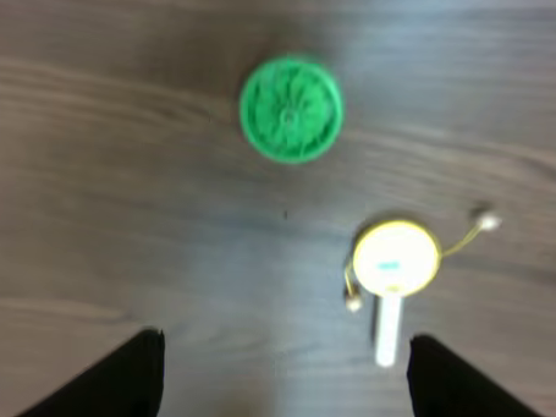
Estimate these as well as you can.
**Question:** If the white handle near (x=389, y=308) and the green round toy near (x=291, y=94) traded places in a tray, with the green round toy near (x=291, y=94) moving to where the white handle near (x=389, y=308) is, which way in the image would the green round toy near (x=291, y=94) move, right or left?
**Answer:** Right.

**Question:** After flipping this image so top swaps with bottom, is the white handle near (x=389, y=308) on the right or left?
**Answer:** Right.

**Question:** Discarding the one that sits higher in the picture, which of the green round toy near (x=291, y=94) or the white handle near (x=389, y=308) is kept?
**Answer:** The white handle.

